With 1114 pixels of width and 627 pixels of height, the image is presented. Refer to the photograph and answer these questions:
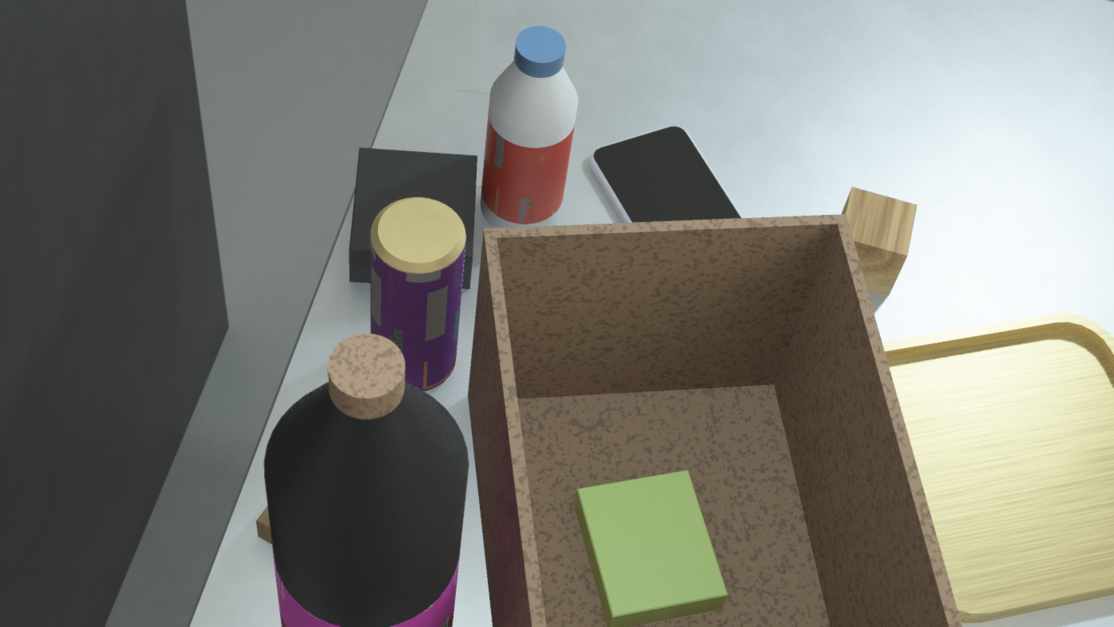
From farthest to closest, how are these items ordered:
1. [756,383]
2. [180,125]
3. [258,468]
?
[180,125] > [756,383] > [258,468]

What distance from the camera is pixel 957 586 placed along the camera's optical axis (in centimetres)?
93.6

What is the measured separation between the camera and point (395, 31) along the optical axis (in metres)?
2.241

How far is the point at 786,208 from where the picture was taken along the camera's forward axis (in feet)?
3.576

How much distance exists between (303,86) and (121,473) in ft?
2.361

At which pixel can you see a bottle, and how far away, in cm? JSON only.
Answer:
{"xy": [366, 497], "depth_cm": 64.7}

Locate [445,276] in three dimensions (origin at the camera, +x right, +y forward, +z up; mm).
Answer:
(-62, 882, 21)

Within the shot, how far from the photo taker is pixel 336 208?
80.88 inches

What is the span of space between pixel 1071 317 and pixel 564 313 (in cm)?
36.0

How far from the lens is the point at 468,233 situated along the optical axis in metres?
1.007

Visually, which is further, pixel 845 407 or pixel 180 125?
pixel 180 125

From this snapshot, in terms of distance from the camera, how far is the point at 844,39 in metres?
1.188

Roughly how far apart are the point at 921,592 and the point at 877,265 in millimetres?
316

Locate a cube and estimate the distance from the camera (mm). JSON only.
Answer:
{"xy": [880, 235], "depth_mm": 1027}

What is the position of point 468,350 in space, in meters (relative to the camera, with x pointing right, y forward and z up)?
(-0.056, 1.000, -0.023)

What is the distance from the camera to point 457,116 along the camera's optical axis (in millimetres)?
1108

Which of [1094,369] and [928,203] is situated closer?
[1094,369]

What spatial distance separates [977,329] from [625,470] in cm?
25.7

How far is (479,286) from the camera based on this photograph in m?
0.878
